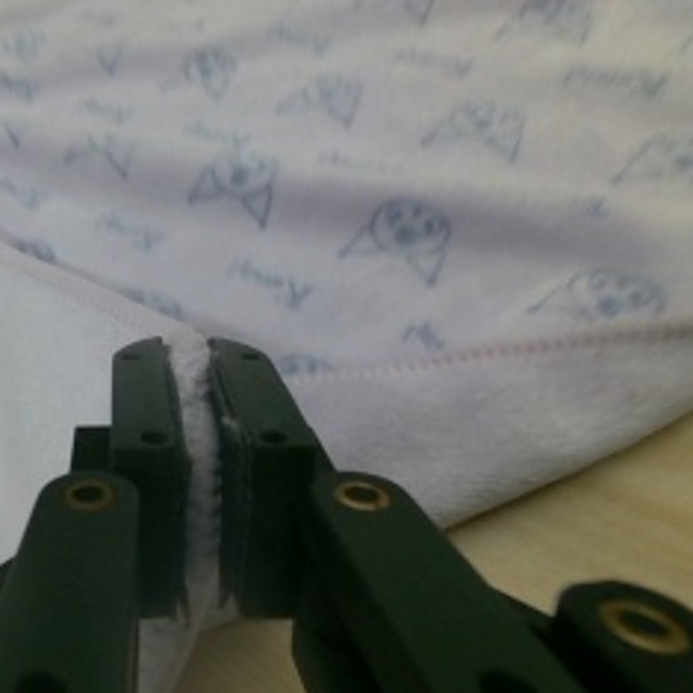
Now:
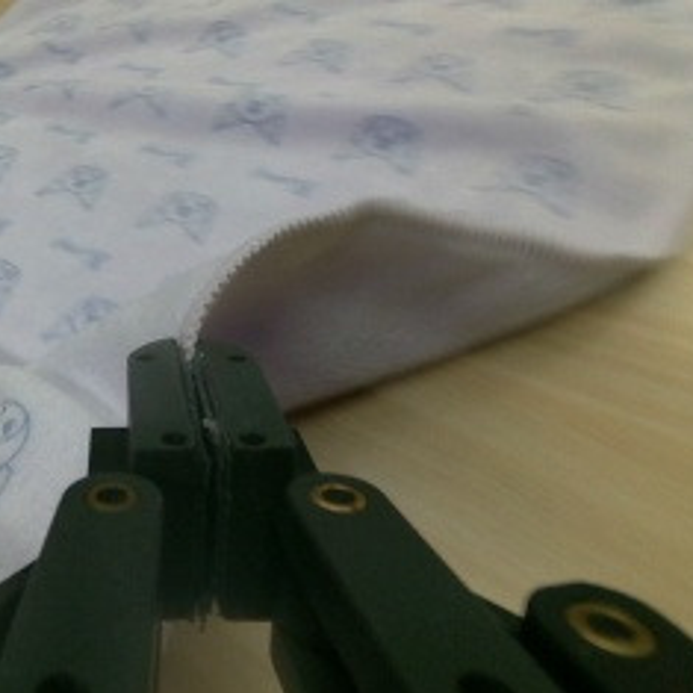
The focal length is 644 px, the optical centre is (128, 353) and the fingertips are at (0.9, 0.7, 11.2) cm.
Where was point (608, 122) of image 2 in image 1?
out of view
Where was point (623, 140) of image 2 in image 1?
out of view
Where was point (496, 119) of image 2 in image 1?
[556, 209]
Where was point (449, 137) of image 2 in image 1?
[491, 233]
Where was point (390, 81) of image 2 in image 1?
[415, 140]
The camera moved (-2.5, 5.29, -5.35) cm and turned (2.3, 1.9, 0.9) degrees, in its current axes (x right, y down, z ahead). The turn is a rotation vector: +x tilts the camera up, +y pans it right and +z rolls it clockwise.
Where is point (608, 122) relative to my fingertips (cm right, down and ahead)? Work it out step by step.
Match in image 1: out of view, so can't triangulate
Depth ≈ 21.2 cm
Right of the camera ≈ 16.0 cm
Down from the camera ≈ -7.7 cm
Offset = (right, down, depth) - fingertips = (16.0, -7.7, 21.2) - (0.9, 0.7, 11.2) = (15.1, -8.4, 10.0) cm
Would closing now pinch that exact spot? no
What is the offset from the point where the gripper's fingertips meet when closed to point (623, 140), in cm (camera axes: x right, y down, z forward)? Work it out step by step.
Match in image 1: out of view, so can't triangulate
Depth ≈ 20.7 cm
Right of the camera ≈ 16.1 cm
Down from the camera ≈ -6.9 cm
Offset = (right, down, depth) - fingertips = (16.1, -6.9, 20.7) - (0.9, 0.7, 11.2) = (15.2, -7.6, 9.5) cm
Would closing now pinch that exact spot? no
